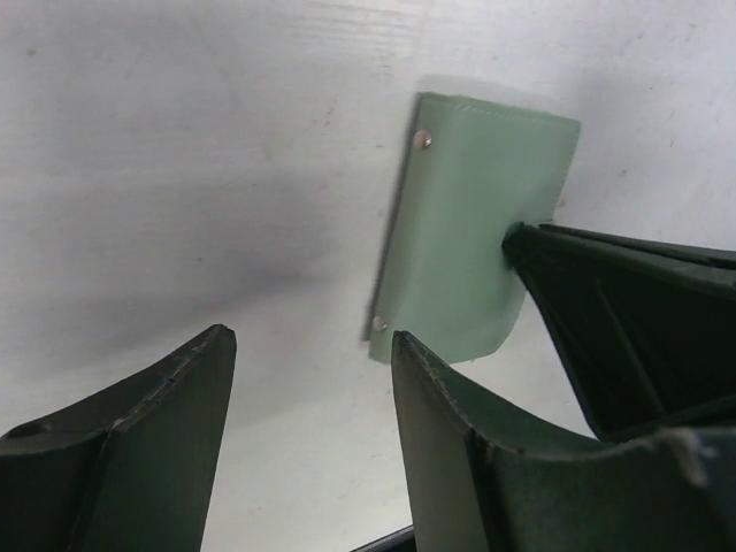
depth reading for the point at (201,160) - 14.6 cm
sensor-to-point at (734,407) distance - 14.2 cm
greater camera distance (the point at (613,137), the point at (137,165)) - The point at (613,137)
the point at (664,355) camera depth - 16.3 cm
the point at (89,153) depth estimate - 12.9 cm
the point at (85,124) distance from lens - 12.6 cm
